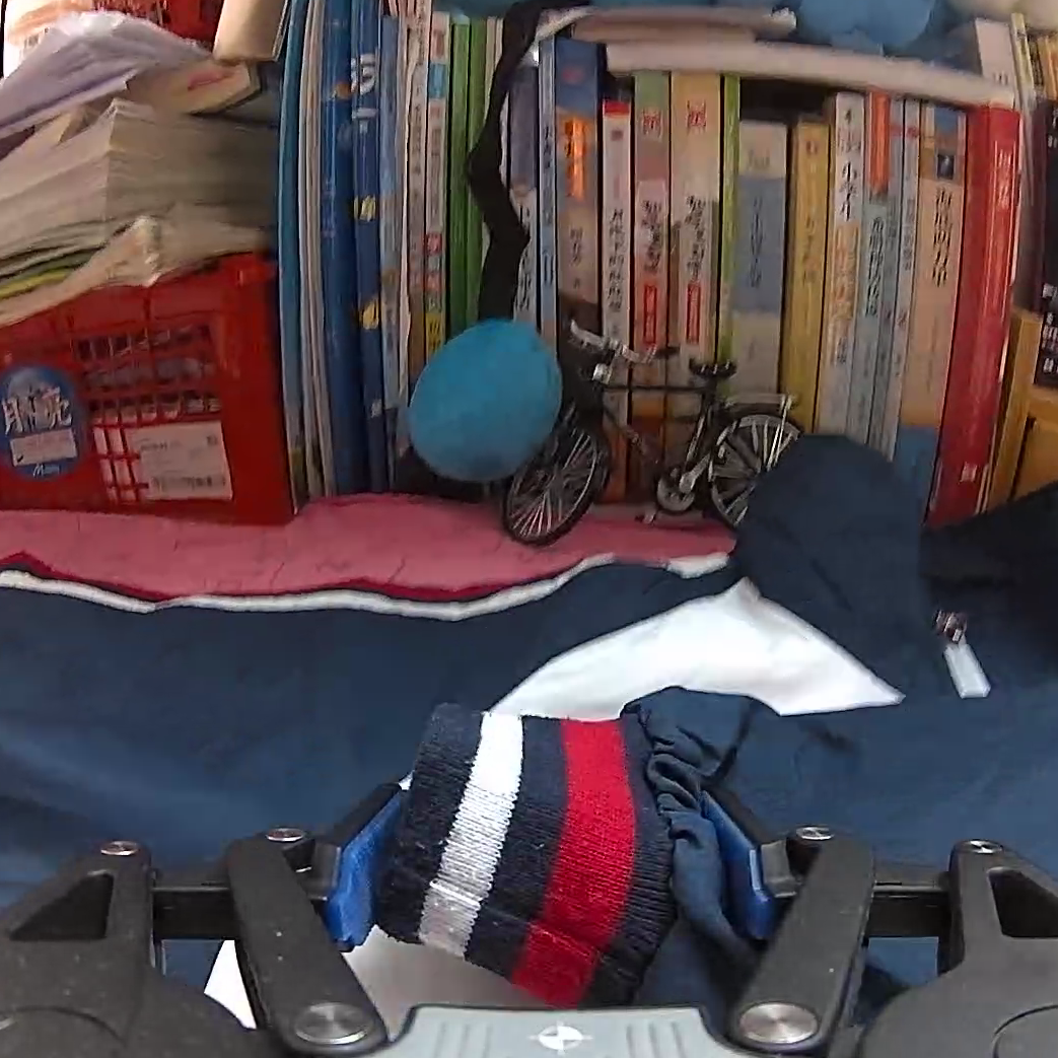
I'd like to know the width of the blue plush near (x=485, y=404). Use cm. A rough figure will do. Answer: 6 cm
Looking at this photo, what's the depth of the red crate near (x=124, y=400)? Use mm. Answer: 350 mm
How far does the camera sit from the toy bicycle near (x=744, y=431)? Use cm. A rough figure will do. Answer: 35 cm
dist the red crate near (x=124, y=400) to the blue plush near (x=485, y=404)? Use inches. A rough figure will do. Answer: 8 in
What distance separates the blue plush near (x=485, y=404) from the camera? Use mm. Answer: 314 mm
